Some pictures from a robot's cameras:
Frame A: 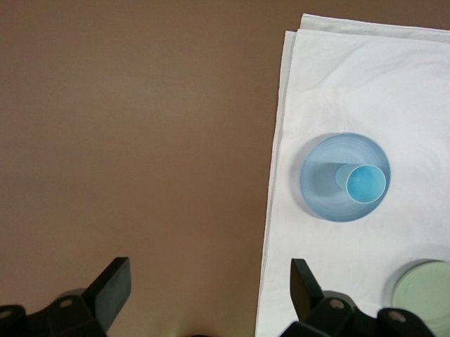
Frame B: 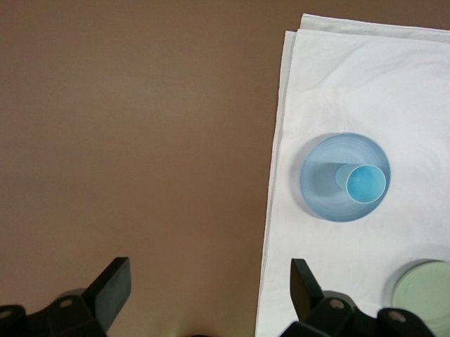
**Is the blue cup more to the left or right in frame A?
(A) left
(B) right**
B

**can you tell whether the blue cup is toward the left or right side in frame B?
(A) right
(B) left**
A

